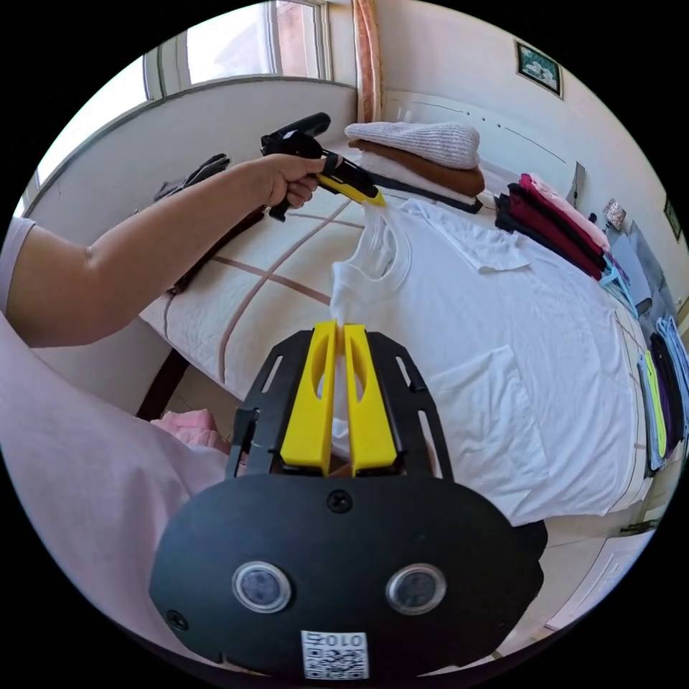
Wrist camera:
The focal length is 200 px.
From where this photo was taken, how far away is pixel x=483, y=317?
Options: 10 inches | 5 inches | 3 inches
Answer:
10 inches
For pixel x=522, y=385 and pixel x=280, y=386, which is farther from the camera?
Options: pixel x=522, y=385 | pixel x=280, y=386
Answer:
pixel x=522, y=385
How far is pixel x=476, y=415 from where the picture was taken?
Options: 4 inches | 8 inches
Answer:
8 inches
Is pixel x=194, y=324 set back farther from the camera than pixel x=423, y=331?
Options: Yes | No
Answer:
Yes
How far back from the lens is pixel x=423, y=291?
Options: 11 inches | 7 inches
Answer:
11 inches
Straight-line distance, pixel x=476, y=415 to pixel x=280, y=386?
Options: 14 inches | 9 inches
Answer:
9 inches
